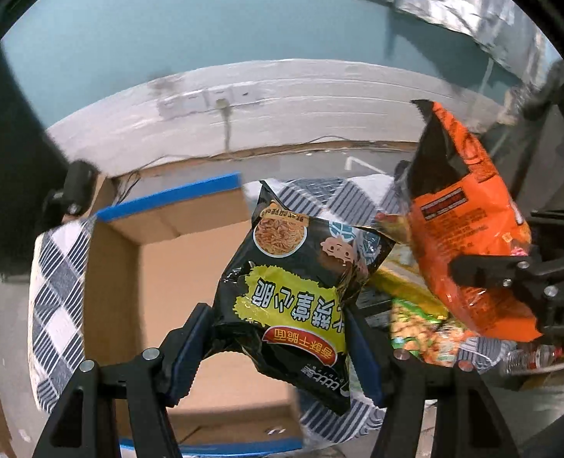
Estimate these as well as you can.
Am I right that the open cardboard box seen at (184, 263) is closer to the camera than the orange bag seen at (470, 251), or not? Write 1 for yes and 0 for no. 0
Am I right that the point at (374, 73) is closer to the camera than the point at (380, 328), or not? Write 1 for yes and 0 for no. 0
Am I right that the point at (226, 437) is closer to the camera than the point at (224, 129), or not? Write 1 for yes and 0 for no. 1
Am I right that the point at (326, 371) is closer to the camera than the point at (385, 372), or not? Write 1 for yes and 0 for no. 0
Distance from the orange bag seen at (470, 251) to the open cardboard box seen at (184, 263)? No need to be exact. 14 in
How far off is the point at (343, 217) from whoever took this picture? No need to be exact. 15 in
